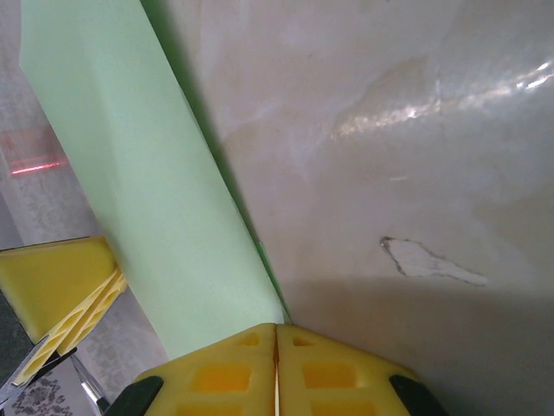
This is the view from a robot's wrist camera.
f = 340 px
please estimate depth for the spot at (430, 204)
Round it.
2 inches.

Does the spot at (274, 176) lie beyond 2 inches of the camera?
Yes.

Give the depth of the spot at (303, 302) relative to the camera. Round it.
3 inches.

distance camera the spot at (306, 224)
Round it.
3 inches.

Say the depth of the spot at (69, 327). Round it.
6 inches.

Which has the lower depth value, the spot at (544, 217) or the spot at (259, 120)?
The spot at (544, 217).

